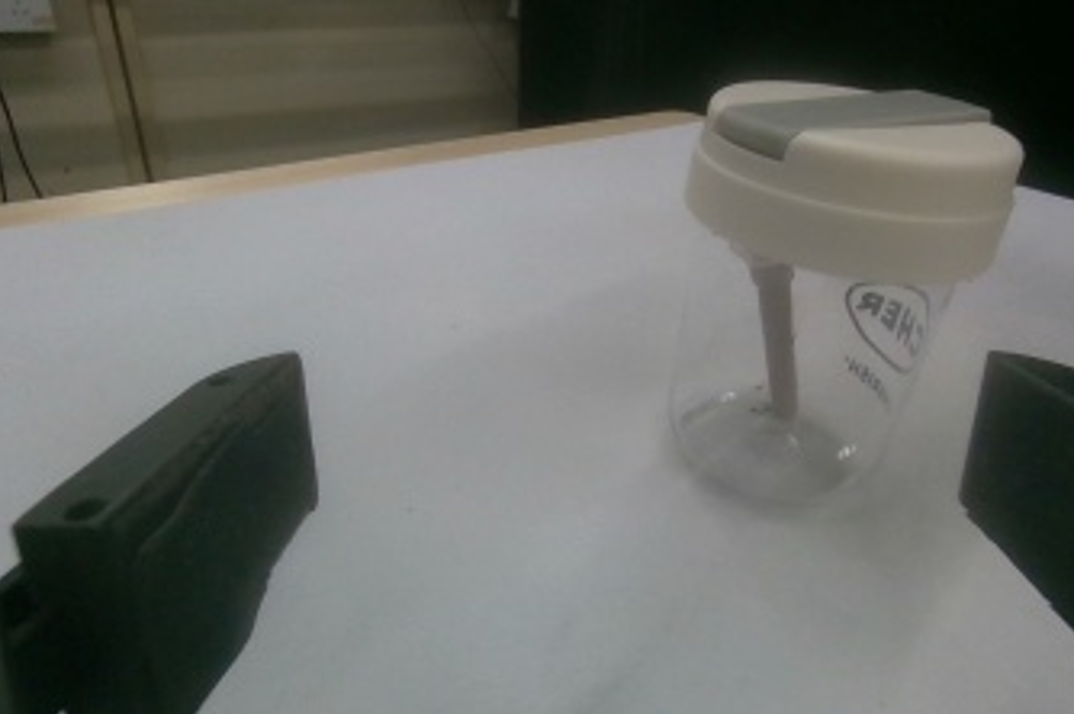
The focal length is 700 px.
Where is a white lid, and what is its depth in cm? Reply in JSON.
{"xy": [869, 197], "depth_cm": 15.4}
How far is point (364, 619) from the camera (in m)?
0.17
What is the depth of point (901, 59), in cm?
90.5
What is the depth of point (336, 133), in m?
1.57
